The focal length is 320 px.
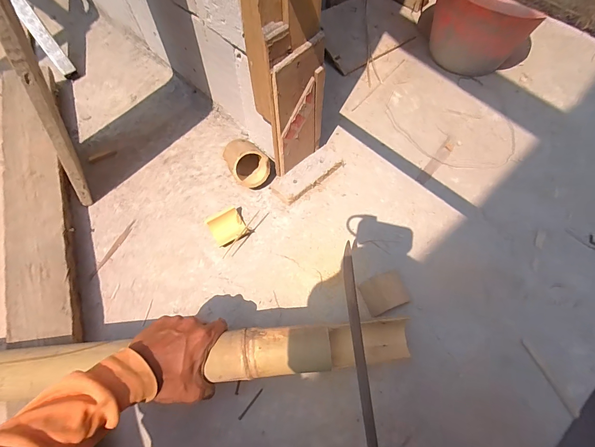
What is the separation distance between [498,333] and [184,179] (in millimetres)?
643

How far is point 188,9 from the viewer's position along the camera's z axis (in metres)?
0.52

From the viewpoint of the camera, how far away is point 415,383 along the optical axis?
49.7cm

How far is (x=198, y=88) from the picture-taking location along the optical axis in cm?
72.2

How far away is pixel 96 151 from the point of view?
2.271 ft

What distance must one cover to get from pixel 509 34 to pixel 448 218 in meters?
0.48

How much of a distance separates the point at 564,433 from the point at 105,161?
93.3 cm

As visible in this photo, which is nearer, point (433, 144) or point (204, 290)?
point (204, 290)

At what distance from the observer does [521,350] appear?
1.665 feet

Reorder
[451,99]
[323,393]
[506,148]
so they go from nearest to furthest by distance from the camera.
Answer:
[323,393], [506,148], [451,99]

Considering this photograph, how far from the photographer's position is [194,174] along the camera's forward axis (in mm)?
668

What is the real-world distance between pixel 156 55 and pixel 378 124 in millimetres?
575

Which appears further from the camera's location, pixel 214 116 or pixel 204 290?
pixel 214 116

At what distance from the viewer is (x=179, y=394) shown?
0.36m

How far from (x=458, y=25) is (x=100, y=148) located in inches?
33.48

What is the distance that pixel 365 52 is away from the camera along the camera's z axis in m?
0.81

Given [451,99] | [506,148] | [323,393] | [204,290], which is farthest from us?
[451,99]

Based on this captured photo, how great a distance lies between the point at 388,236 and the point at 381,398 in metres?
0.27

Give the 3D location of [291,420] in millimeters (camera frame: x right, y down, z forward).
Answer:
(-10, 295, 475)

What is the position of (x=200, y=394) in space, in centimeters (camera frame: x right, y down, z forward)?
(-11.7, 20.4, 38.0)

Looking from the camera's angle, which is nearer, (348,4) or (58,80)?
(58,80)

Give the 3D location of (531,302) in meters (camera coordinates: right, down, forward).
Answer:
(0.403, 0.137, 0.546)

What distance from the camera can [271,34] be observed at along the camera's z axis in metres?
0.39
